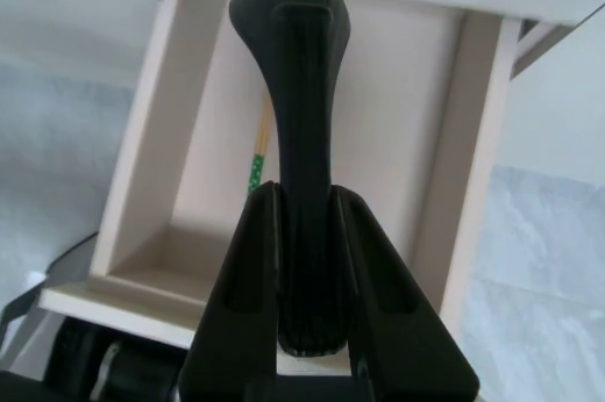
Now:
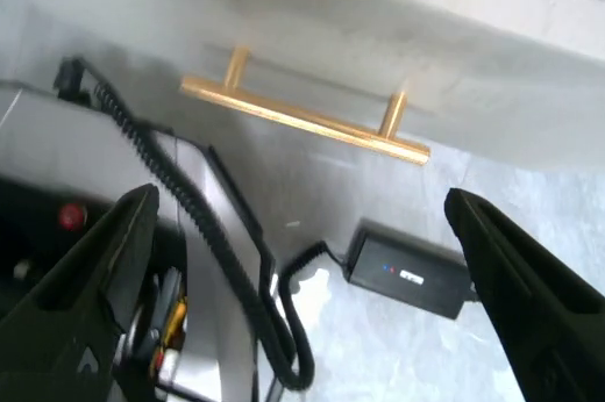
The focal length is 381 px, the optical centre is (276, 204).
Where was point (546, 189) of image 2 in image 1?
[498, 322]
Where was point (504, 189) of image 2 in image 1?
[462, 324]
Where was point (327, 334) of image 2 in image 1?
out of view
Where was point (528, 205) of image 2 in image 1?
[485, 335]
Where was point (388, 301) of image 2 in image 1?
out of view
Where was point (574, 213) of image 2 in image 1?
[525, 340]
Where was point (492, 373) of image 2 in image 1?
out of view
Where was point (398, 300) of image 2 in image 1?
out of view
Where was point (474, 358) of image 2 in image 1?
out of view
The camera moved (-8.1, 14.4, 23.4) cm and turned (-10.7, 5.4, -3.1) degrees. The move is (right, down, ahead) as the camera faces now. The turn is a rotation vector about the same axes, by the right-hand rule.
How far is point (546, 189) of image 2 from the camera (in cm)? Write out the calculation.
Match in image 1: (498, 322)
Lens distortion: small
Corrected for the turn = (498, 322) rotated by (10.7, -5.4, 3.1) degrees = (440, 254)
Disparity in x = 440 - 546 = -106 px
Pixels from centre = 440 - 276 = 164 px
Depth = (focal length * move right - pixels from centre * move ahead) / disparity = (381 * (-8.1) - 164 * 23.4) / (-106) = (-3086.1 - 3837.6) / (-106) = -6923.7 / (-106) = 65.3 cm
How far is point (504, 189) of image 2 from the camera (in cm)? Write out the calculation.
Match in image 1: (462, 324)
Lens distortion: small
Corrected for the turn = (462, 324) rotated by (10.7, -5.4, 3.1) degrees = (409, 254)
Disparity in x = 409 - 504 = -95 px
Pixels from centre = 409 - 276 = 133 px
Depth = (focal length * move right - pixels from centre * move ahead) / disparity = (381 * (-8.1) - 133 * 23.4) / (-95) = (-3086.1 - 3112.2) / (-95) = -6198.3 / (-95) = 65.2 cm
